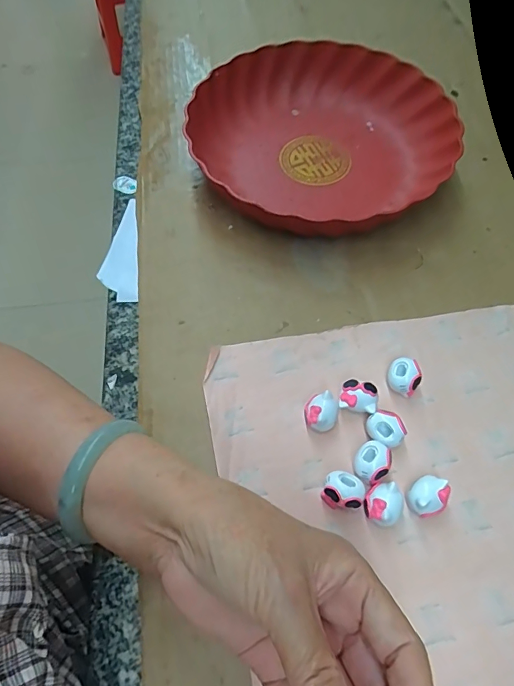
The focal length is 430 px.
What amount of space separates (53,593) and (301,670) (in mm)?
209

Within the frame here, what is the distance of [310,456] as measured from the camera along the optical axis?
29.3 cm

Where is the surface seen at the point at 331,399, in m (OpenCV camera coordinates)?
(0.051, 0.039, 0.293)

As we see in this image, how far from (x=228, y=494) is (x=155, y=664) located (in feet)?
0.410

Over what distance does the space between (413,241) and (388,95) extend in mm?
180

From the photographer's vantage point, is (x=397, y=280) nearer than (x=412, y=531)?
No

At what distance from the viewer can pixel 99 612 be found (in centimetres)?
25.6

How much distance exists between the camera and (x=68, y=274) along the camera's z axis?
5.693ft

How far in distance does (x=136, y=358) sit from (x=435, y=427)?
0.228 metres

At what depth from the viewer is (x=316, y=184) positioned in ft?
1.368

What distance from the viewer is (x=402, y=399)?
0.310m

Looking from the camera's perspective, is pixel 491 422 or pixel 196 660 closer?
pixel 196 660

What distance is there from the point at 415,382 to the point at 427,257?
0.135 metres

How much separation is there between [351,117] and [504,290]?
0.248 metres

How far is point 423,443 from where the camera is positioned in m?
0.297

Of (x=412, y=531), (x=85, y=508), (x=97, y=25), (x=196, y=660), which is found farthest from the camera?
(x=97, y=25)

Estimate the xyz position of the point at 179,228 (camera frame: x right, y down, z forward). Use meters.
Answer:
(-0.070, -0.104, 0.391)

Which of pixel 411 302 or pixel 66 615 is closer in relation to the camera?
pixel 66 615

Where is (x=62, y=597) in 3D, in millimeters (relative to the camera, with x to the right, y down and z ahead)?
(-131, 171, 289)

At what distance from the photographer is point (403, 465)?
290 millimetres

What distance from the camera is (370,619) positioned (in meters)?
0.181

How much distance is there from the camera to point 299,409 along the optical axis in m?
0.310

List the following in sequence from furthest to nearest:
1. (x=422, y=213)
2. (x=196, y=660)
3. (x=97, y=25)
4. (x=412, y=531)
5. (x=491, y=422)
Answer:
(x=97, y=25) → (x=422, y=213) → (x=491, y=422) → (x=412, y=531) → (x=196, y=660)
